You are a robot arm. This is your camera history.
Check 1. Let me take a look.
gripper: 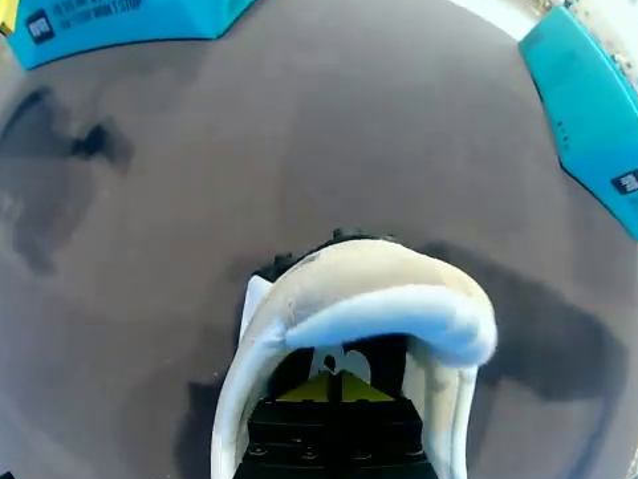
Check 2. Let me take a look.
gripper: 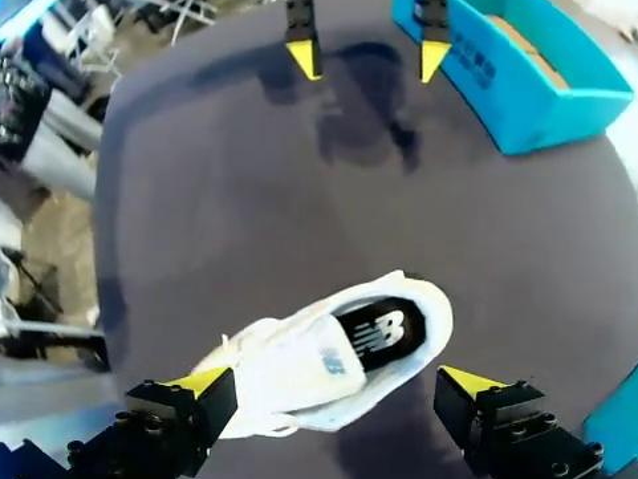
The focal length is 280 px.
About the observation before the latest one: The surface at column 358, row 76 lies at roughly 8 in from the camera.
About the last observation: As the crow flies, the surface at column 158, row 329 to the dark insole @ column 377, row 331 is 11 in.
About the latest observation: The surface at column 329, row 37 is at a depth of 16 in.
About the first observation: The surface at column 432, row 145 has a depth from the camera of 8 in.
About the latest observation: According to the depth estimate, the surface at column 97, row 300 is 13 in from the camera.
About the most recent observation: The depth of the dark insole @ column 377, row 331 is 9 in.
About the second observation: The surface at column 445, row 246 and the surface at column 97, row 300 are 20 in apart.
